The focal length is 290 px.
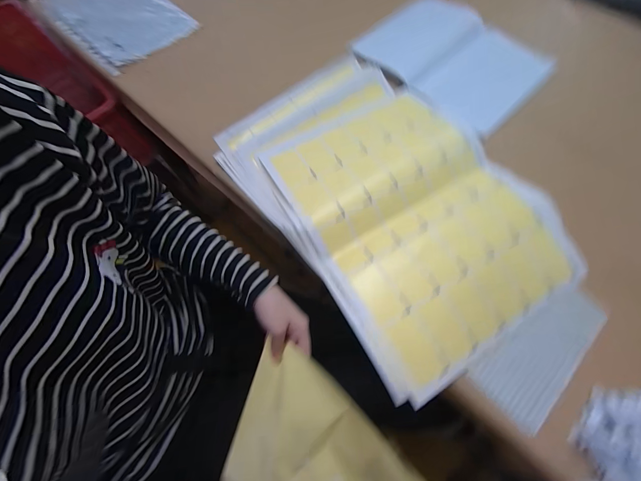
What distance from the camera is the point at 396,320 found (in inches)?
14.71

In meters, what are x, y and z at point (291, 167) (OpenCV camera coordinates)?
(-0.048, -0.120, 0.469)

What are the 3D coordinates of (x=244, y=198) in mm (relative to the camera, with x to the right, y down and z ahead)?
(-130, -71, 487)

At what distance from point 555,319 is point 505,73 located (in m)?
0.52

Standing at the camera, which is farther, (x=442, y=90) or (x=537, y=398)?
(x=442, y=90)

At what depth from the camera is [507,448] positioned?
83.6 centimetres

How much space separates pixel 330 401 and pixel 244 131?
0.44 meters

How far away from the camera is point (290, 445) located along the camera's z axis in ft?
1.26

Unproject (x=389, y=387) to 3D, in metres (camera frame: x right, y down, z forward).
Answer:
(0.084, 0.179, 0.348)

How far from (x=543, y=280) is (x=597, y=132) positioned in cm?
30.0

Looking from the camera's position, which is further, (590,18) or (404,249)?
(590,18)

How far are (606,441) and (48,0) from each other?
1.25 meters

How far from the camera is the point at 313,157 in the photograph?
470 mm

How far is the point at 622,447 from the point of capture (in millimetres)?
294

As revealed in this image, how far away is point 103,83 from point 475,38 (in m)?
0.79

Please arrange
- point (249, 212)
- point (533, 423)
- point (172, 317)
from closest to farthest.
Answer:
point (533, 423)
point (172, 317)
point (249, 212)

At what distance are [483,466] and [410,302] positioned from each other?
2.733ft

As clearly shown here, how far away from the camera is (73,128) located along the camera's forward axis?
0.25m

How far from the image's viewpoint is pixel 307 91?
51.8 cm

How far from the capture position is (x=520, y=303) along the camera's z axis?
14.91 inches

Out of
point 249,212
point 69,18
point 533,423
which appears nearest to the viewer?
point 533,423

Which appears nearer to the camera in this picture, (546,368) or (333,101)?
(546,368)

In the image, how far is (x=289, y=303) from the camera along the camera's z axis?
40.1 cm
